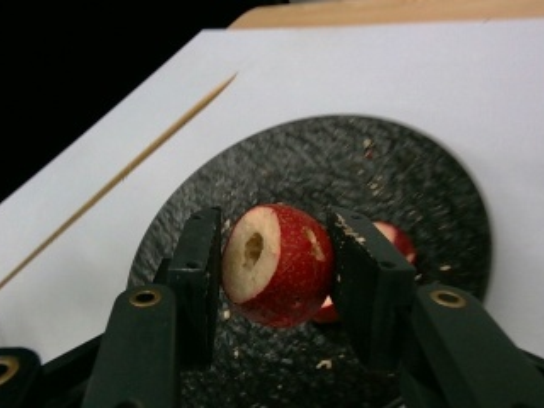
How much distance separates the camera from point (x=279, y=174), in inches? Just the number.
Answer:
10.3
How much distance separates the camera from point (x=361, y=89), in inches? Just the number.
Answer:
12.3
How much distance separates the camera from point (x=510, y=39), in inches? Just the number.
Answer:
10.8
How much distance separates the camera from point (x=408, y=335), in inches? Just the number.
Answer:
2.8
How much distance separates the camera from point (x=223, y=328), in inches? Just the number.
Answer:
7.9
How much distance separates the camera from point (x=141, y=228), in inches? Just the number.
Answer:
12.2
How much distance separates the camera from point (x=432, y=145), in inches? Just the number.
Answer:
8.4
